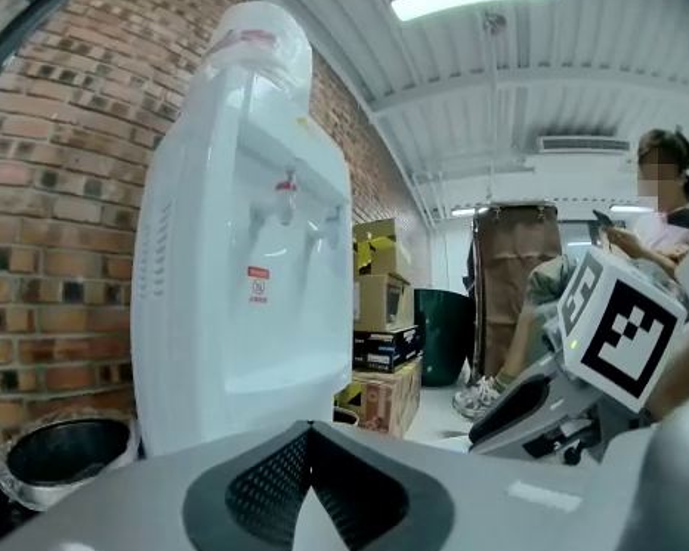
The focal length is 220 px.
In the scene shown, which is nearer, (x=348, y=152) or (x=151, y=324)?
(x=151, y=324)

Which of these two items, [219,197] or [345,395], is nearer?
[219,197]

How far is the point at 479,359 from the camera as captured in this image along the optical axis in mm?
1069

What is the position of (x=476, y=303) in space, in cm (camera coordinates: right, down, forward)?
(74.4, 13.7, 118.5)

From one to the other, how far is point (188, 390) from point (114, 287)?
0.42 meters

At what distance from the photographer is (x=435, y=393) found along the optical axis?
1.39 meters

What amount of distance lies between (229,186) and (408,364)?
998 mm

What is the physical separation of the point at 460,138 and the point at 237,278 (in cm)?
409.1

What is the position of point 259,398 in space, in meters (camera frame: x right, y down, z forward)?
(-0.081, 0.119, 0.185)

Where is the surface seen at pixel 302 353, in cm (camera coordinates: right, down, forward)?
(-6.0, 11.4, 30.7)

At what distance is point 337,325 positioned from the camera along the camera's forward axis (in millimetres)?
381

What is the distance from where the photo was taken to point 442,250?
4.86 metres

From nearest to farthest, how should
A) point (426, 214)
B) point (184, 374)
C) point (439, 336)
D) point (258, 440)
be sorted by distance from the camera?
point (258, 440) < point (184, 374) < point (439, 336) < point (426, 214)

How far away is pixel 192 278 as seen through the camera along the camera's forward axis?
0.516 feet

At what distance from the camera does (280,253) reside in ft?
0.96

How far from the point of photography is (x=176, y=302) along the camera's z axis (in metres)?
0.17

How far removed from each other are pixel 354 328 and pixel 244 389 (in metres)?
0.74

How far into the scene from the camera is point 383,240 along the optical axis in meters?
0.92

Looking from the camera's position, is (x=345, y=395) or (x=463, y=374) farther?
(x=463, y=374)

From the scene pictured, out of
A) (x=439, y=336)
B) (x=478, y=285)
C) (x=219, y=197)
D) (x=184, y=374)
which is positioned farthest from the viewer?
(x=439, y=336)

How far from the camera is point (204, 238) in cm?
16.7

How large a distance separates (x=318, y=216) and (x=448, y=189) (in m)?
4.67

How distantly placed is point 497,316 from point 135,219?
4.609 ft
